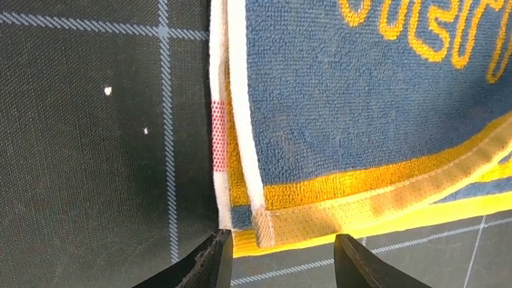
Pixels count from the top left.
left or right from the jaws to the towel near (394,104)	right
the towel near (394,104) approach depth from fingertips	0.061 m
